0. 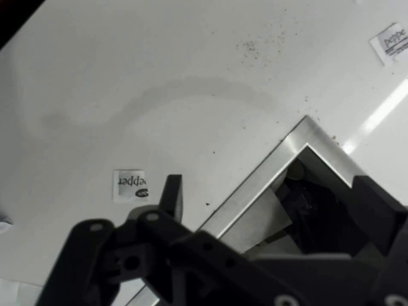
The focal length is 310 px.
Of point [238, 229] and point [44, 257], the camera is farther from point [238, 229].
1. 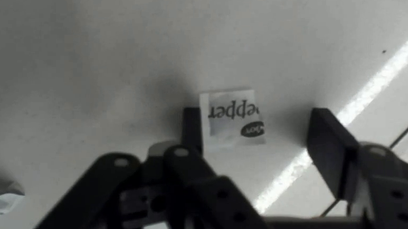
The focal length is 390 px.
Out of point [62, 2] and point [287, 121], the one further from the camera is point [287, 121].
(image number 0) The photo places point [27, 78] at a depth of 235 mm.
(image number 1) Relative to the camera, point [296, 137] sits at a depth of 174 mm.
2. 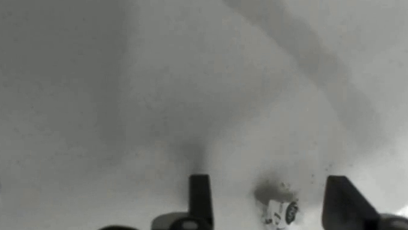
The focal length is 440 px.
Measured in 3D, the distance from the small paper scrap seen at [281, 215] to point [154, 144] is 59 mm.
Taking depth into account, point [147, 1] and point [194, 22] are 19 mm apart.
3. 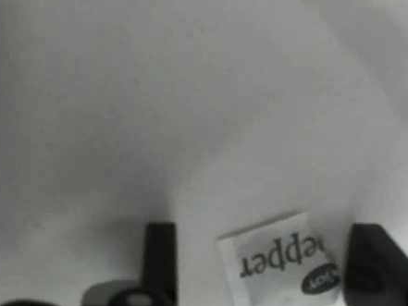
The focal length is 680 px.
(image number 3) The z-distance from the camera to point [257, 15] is 166 mm.
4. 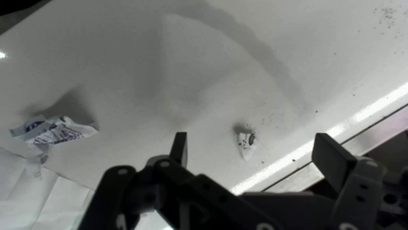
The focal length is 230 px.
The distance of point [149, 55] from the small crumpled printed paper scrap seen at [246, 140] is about 97 mm.
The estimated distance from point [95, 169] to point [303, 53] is 181 mm.
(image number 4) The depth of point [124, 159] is 180 mm.
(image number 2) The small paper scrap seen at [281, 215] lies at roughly 177 mm from the camera.
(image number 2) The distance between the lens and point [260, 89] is 174 mm.
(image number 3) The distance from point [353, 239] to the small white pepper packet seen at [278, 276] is 20 mm.
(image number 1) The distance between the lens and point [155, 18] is 154 mm.
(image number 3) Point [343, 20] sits 169 mm from the camera.
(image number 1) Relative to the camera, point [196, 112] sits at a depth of 156 mm.
